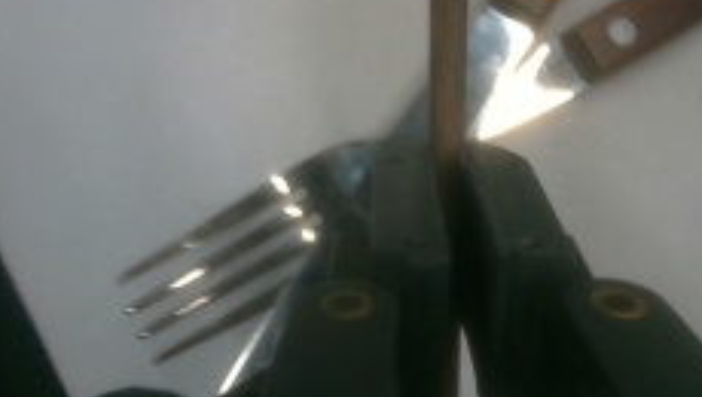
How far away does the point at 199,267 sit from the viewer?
0.147 m

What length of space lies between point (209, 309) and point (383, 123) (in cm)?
5.5

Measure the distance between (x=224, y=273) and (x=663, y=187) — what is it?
9.9 cm

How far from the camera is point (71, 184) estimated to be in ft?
0.486

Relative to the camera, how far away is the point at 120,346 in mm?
147

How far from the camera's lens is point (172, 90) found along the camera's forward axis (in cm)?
14.8

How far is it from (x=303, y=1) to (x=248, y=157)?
37 mm

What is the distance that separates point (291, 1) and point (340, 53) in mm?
16

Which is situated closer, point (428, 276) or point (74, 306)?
point (428, 276)

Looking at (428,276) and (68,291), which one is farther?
(68,291)

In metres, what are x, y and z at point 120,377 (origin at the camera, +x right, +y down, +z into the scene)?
(-0.049, 0.038, 0.147)

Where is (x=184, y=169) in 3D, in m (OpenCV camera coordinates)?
(-0.036, -0.007, 0.148)

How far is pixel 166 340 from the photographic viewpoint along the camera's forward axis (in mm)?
147

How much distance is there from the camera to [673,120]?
146mm

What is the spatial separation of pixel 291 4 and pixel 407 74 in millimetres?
31

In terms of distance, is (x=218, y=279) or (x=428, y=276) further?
(x=218, y=279)

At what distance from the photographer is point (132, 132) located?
14.8 cm

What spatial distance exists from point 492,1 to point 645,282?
0.232ft

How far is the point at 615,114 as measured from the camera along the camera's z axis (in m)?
0.147

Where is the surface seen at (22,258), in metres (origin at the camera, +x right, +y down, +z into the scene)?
(-0.070, 0.013, 0.148)

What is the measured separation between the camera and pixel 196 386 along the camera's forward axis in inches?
5.77
